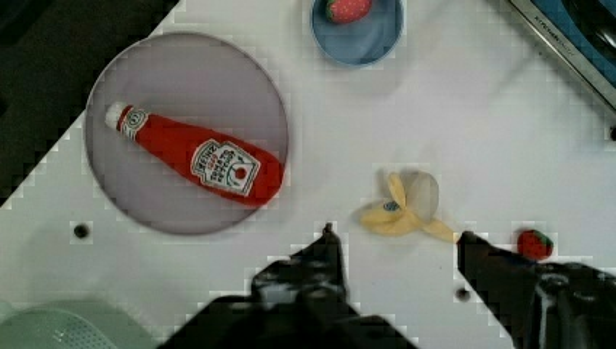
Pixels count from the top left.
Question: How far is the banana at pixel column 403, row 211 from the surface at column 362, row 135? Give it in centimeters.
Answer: About 11 cm

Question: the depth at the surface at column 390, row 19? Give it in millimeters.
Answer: About 567 mm

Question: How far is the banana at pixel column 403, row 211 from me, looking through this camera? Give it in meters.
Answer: About 0.57 m

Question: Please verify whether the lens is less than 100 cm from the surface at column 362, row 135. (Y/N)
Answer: Y

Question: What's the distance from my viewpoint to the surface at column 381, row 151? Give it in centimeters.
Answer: About 57 cm

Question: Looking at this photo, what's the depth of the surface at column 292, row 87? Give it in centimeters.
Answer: About 58 cm

